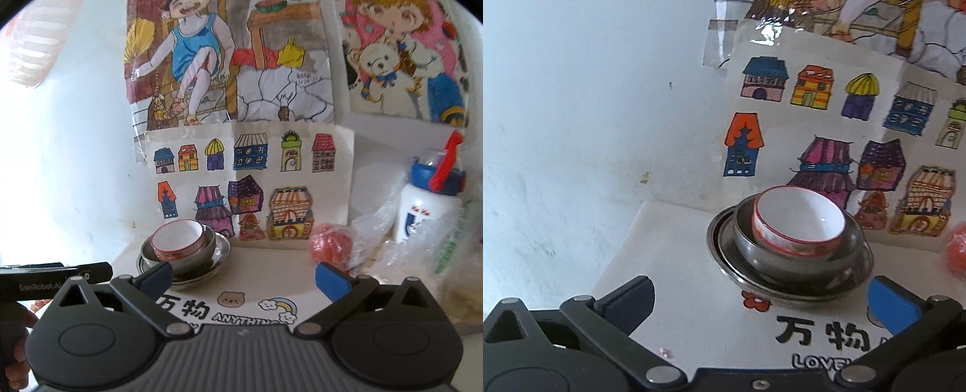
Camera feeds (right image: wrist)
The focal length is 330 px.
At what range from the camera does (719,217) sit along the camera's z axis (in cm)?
35.5

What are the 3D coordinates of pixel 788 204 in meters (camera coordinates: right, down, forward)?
(0.062, 0.008, 0.318)

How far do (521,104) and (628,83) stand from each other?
0.19 meters

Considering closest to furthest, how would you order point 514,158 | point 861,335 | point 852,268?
point 861,335
point 852,268
point 514,158

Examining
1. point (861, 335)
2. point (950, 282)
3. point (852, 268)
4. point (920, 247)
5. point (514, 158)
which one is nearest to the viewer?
point (861, 335)

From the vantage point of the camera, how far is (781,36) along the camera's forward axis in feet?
1.05

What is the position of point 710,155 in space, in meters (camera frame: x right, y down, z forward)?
(-0.017, -0.047, 0.392)

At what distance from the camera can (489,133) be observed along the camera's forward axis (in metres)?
0.44

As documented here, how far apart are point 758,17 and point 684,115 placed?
139mm

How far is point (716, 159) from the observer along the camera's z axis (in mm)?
393

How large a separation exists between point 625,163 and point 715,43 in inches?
7.40

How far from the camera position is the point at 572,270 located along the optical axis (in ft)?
1.73

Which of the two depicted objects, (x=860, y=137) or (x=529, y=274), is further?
(x=529, y=274)

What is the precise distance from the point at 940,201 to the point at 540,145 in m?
0.56

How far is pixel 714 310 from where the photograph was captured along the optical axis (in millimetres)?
278

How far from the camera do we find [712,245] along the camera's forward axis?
309 mm

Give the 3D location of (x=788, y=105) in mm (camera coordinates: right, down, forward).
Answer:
(67, -99, 348)

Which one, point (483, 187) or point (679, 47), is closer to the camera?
point (679, 47)

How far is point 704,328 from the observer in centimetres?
25.8

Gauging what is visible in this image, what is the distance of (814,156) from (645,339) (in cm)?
26.2

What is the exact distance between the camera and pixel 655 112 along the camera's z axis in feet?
1.25

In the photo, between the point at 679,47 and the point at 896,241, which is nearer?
the point at 679,47

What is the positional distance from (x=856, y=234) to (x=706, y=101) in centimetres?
21.5
